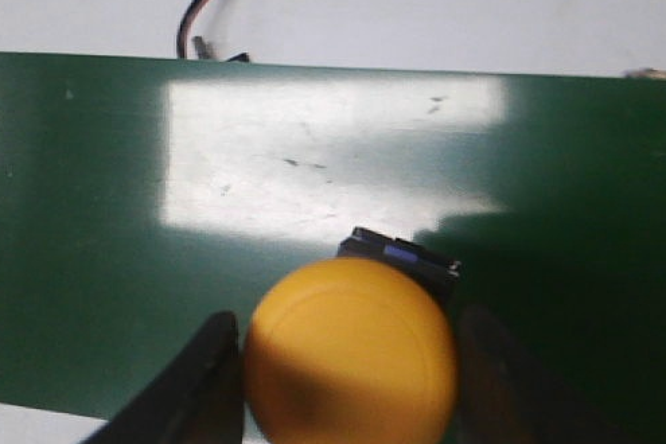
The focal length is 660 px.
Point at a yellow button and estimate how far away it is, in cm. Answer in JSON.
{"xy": [350, 351], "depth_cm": 10.4}
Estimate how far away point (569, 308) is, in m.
0.236
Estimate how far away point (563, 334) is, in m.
0.236
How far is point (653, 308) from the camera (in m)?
0.230
